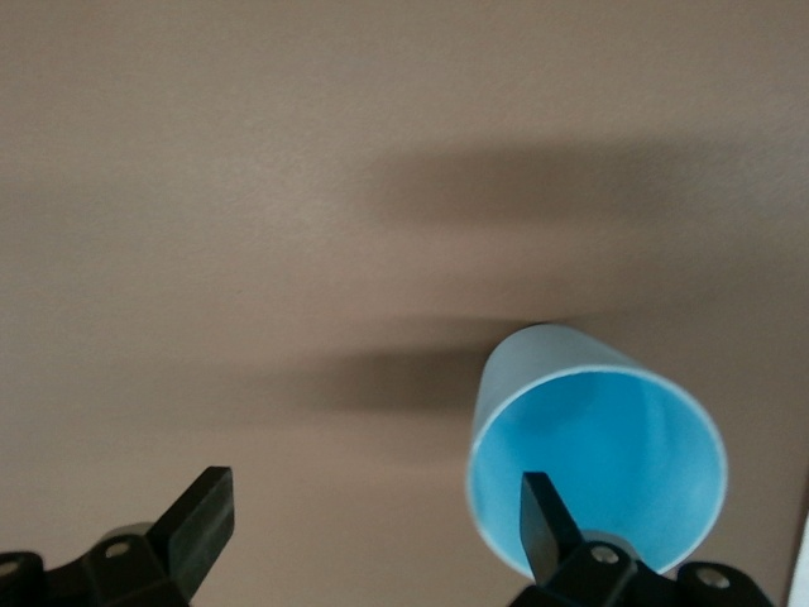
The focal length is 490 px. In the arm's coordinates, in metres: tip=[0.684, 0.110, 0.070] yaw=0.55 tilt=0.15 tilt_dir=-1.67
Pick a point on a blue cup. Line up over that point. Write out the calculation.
Blue cup: at (630, 449)
Going straight down, the gripper lands at: (400, 408)
Gap right in the image ≈ 0.096 m
Gap up in the image ≈ -0.002 m
Image right, in the arm's axes = (cos(yaw), sin(yaw)) = (cos(0.55), sin(0.55)) = (0.853, 0.523)
Image up, in the arm's axes = (-sin(yaw), cos(yaw)) = (-0.523, 0.853)
Move = gap right * image right + gap up * image up = 0.096 * (0.853, 0.523) + (-0.002) * (-0.523, 0.853) = (0.083, 0.049) m
Goal = tip + move = (0.684, 0.110) + (0.083, 0.049) = (0.767, 0.159) m
Length of the move = sqrt(0.083^2 + 0.049^2) = 0.096 m
Already lined up (within 0.02 m)? 0.096 >= 0.02, so no
